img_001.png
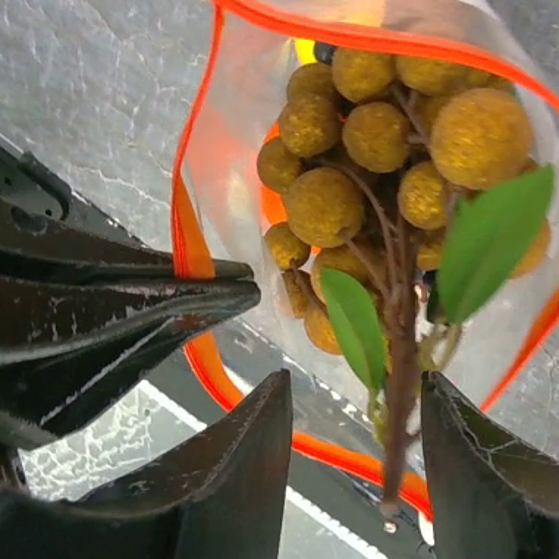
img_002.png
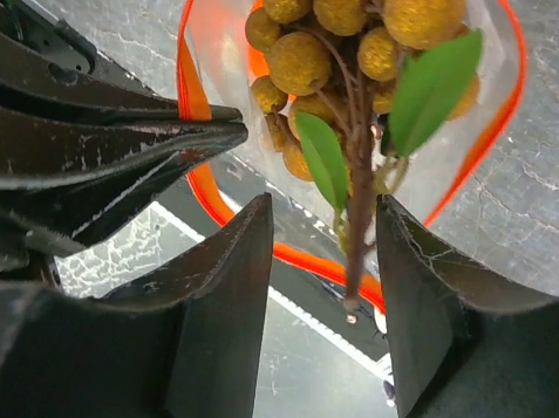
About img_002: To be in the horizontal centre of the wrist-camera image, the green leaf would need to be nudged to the left.
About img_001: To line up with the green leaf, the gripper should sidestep right.
